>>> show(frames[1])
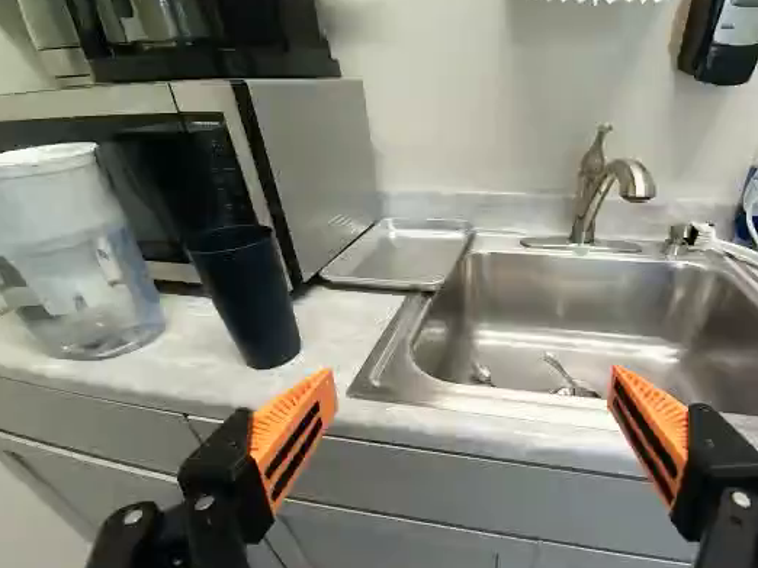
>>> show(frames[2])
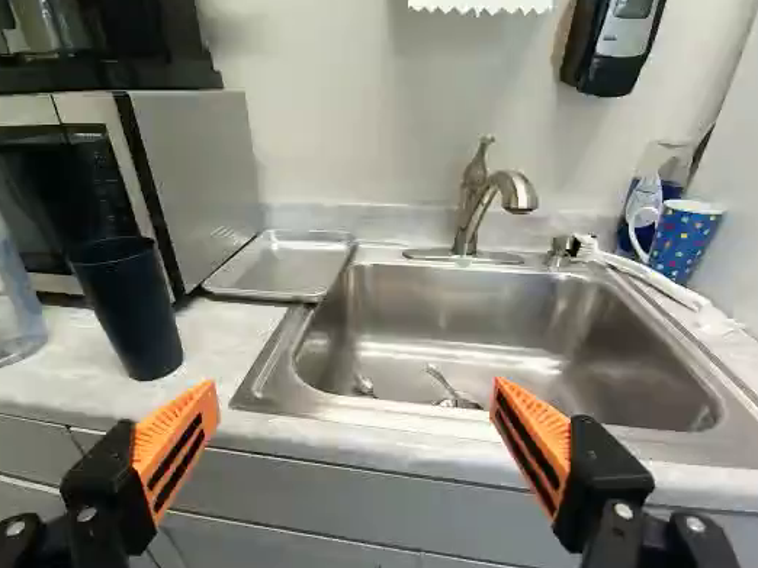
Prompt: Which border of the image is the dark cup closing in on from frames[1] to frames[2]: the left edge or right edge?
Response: Left edge

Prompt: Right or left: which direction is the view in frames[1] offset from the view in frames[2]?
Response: Left

